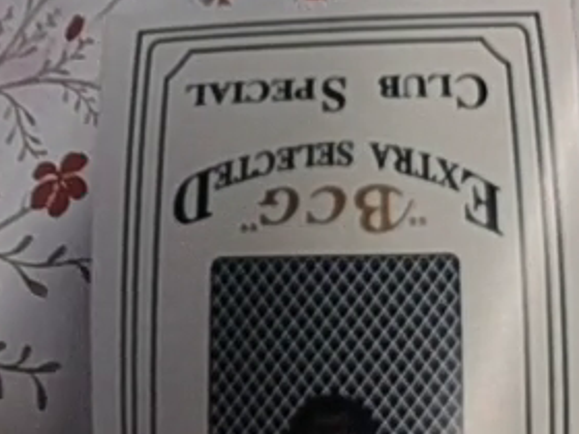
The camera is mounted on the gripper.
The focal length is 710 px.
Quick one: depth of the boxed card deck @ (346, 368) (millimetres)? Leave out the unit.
77
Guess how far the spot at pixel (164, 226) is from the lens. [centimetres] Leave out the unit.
8.5
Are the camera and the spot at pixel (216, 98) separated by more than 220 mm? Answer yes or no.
No
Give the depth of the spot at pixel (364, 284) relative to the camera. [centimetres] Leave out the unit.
7.8
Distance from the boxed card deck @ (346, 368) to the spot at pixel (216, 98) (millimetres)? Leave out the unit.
37
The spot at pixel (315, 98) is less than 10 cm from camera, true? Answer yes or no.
Yes
